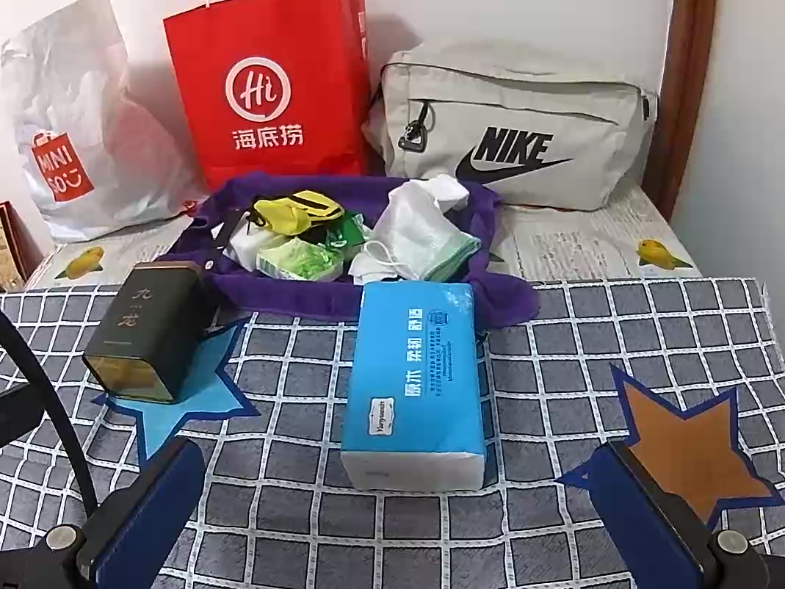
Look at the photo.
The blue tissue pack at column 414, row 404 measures 0.08 m across.
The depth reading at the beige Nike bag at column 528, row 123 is 0.49 m.
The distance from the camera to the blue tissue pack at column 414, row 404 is 0.28 m.
